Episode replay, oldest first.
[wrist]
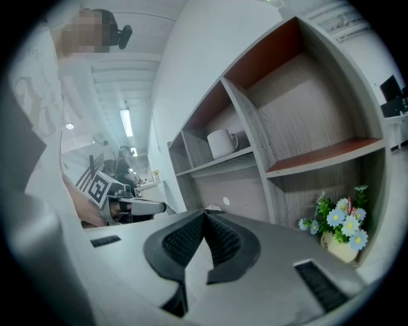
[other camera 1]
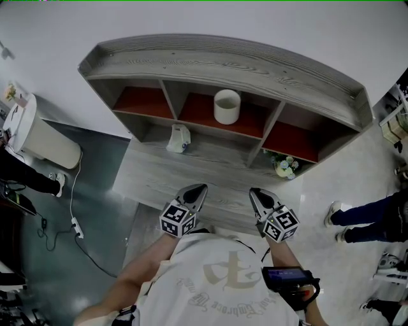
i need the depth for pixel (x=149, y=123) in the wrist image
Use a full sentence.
The camera sees pixel (x=149, y=123) in the wrist image at a depth of 208.8 cm.

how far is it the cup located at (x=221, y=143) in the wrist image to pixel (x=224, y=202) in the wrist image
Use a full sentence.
Measured in 3D, the distance from the cup located at (x=221, y=143) in the wrist image to pixel (x=224, y=202) in the wrist image is 37.6 cm.

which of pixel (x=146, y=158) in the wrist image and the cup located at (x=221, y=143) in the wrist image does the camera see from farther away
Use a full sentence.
Between pixel (x=146, y=158) in the wrist image and the cup located at (x=221, y=143) in the wrist image, the more distant from the lens is pixel (x=146, y=158) in the wrist image.

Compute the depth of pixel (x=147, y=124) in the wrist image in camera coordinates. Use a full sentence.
The distance between the lens and pixel (x=147, y=124) in the wrist image is 228.0 cm.

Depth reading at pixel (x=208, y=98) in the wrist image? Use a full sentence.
Pixel (x=208, y=98) in the wrist image sits 29.6 cm from the camera.

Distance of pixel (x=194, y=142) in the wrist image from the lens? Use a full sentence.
Along the camera's viewing axis, pixel (x=194, y=142) in the wrist image is 49.7 cm out.

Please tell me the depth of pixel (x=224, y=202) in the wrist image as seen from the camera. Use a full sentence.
By my estimate, pixel (x=224, y=202) in the wrist image is 52.6 cm from the camera.

